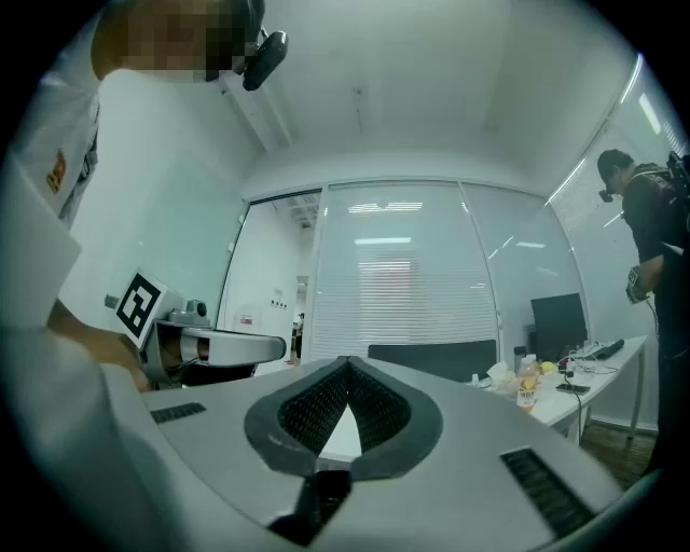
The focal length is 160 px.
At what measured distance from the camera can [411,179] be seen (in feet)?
4.336

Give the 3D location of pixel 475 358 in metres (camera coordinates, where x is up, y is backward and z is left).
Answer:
(-0.496, -0.768, -0.777)

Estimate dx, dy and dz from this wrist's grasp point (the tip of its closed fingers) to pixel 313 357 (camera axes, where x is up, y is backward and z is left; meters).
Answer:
(-0.460, -0.850, 0.208)

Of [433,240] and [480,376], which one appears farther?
[433,240]

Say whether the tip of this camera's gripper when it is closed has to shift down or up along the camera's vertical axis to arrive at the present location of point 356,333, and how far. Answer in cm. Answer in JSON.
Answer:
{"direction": "down", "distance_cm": 30.2}

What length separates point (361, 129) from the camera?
5.807ft

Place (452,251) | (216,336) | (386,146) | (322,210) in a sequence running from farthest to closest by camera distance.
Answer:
(386,146), (322,210), (452,251), (216,336)

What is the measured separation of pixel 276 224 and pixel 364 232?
6.432 feet

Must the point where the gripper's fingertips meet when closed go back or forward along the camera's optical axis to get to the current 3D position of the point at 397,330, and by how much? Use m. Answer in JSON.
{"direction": "forward", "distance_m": 0.835}

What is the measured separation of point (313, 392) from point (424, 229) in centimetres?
132.0

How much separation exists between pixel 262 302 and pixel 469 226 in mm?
2589

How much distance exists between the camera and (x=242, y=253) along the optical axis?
1.832 metres

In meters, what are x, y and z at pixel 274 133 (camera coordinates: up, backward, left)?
(2.031, -1.743, 1.029)

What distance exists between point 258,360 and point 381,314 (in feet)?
3.021

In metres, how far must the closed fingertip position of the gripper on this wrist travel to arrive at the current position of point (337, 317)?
0.945

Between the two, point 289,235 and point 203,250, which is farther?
point 289,235

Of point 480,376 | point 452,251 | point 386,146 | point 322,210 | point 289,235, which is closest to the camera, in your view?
point 480,376

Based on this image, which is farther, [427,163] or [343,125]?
[343,125]

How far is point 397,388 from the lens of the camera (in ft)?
0.213

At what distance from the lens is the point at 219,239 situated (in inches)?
49.02

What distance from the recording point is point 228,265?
1359 millimetres

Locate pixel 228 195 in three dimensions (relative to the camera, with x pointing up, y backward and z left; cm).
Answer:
(79.6, -129.3, 117.2)

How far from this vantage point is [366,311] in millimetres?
1015

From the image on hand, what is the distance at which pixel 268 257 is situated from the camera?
236.7 cm

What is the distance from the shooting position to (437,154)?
143.9 cm

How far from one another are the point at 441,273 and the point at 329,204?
1.089 meters

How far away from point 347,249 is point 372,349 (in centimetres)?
71.0
